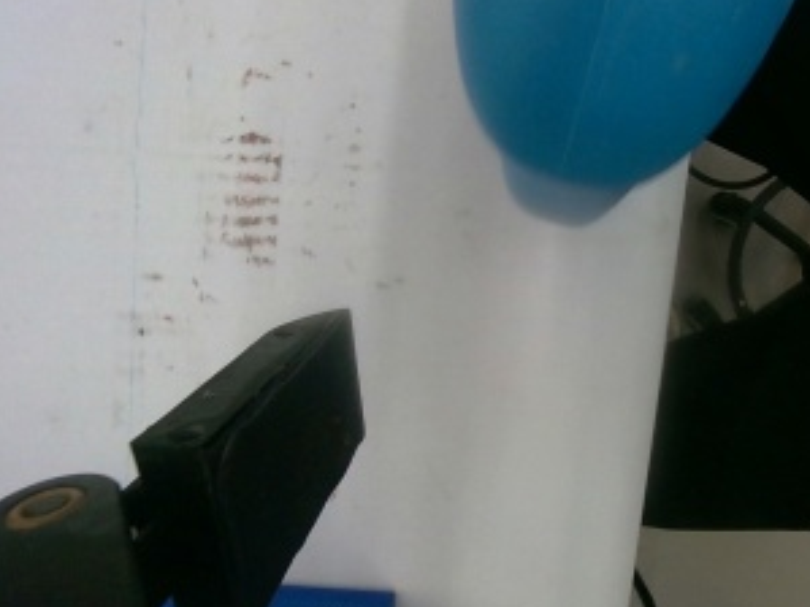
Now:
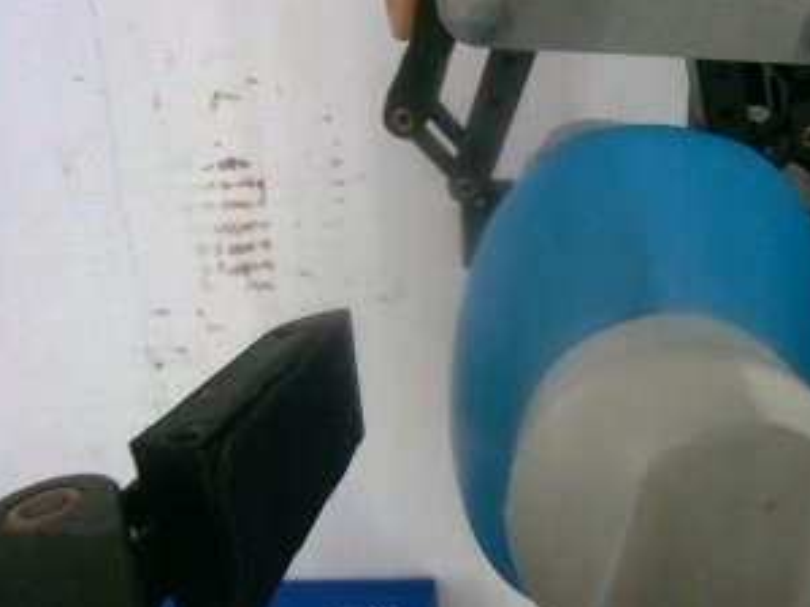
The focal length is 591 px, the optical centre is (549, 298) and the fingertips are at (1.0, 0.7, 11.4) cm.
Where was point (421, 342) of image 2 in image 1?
[414, 333]
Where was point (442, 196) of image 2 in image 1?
[454, 192]
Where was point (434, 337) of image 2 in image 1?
[428, 329]
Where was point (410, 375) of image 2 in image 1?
[399, 366]
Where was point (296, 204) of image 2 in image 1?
[309, 184]
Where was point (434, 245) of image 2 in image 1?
[439, 239]
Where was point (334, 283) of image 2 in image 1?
[335, 265]
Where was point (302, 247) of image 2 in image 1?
[308, 227]
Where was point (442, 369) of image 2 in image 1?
[435, 365]
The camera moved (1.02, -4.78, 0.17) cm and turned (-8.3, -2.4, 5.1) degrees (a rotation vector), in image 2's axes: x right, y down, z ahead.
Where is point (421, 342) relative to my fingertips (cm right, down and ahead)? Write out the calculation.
In image 1: (414, 333)
Lens distortion: small
Without the rotation = (414, 333) rotated by (8.3, 2.4, -5.1) degrees = (440, 258)
Parallax in y = 258 - 342 = -84 px
Pixels from centre = 258 - 298 = -40 px
Depth = (focal length * move down - pixels from centre * move ahead) / parallax = (591 * (-4.78) - (-40) * 0.17) / (-84) = (-2824.98 - (-6.8)) / (-84) = -2818.18 / (-84) = 33.5 cm
Right of the camera = (x - centre x) * depth / focal length = (421 - 549) * 33.5 / 591 = -7.3 cm
Down from the camera = (y - centre y) * depth / focal length = (342 - 298) * 33.5 / 591 = 2.5 cm
From the fingertips = (right, down, depth) - fingertips = (-7.3, 2.5, 33.5) - (1.0, 0.7, 11.4) = (-8.3, 1.8, 22.1) cm
Is that point where the fingertips would close? no
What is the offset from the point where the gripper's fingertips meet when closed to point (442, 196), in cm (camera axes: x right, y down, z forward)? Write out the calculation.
In image 1: (454, 192)
Lens distortion: small
Without the rotation = (454, 192) rotated by (8.3, 2.4, -5.1) degrees = (463, 110)
Parallax in y = 110 - 196 = -86 px
Pixels from centre = 110 - 298 = -188 px
Depth = (focal length * move down - pixels from centre * move ahead) / parallax = (591 * (-4.78) - (-188) * 0.17) / (-86) = (-2824.98 - (-31.96)) / (-86) = -2793.02 / (-86) = 32.5 cm
Right of the camera = (x - centre x) * depth / focal length = (442 - 549) * 32.5 / 591 = -5.9 cm
Down from the camera = (y - centre y) * depth / focal length = (196 - 298) * 32.5 / 591 = -5.6 cm
From the fingertips = (right, down, depth) - fingertips = (-5.9, -5.6, 32.5) - (1.0, 0.7, 11.4) = (-6.9, -6.3, 21.1) cm
Is that point where the fingertips would close? no
